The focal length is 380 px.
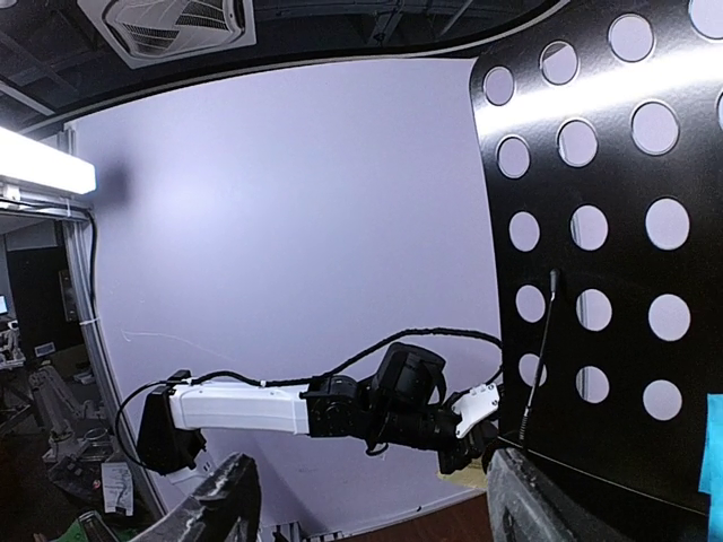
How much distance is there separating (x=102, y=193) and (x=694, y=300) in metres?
0.789

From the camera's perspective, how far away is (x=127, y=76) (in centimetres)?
206.6

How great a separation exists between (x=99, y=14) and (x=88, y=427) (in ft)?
6.110

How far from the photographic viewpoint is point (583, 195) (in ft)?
0.553

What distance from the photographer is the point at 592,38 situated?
0.457ft

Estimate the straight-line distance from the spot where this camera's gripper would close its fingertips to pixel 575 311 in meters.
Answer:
0.148

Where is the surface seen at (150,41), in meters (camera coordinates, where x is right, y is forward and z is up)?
(-1.229, 1.675, 1.290)

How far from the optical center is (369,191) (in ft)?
2.248

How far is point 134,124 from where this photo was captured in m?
0.580

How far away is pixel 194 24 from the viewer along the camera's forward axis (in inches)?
65.07

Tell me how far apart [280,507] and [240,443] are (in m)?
0.182

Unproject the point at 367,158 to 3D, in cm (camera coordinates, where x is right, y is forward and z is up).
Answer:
(0.1, 67.9, 19.9)

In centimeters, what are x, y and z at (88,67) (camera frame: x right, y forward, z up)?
(-197.3, 195.7, 142.5)

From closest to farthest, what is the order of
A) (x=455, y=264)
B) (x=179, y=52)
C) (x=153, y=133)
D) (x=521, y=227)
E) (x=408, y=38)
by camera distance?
(x=521, y=227)
(x=153, y=133)
(x=455, y=264)
(x=179, y=52)
(x=408, y=38)

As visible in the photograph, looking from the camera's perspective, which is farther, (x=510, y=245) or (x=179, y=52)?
(x=179, y=52)

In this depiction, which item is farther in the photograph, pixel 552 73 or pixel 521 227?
pixel 521 227

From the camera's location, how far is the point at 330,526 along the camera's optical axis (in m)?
0.724

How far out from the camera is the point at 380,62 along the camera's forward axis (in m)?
0.668

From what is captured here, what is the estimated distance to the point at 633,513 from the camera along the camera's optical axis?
0.153 metres

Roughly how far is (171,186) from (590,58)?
650mm

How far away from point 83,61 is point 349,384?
2.879 metres

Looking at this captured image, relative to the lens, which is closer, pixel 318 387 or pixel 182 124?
pixel 318 387

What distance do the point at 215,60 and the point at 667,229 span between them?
276.6 centimetres

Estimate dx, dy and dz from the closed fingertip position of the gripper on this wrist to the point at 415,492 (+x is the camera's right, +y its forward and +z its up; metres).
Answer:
(0.107, 0.667, -0.452)

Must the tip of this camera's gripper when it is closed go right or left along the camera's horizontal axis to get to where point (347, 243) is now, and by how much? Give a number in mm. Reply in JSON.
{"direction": "left", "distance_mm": 37}

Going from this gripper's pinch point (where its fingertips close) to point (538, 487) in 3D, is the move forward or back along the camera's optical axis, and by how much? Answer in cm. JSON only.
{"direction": "back", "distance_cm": 2.4}

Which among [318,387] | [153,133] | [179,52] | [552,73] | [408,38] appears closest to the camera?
[552,73]
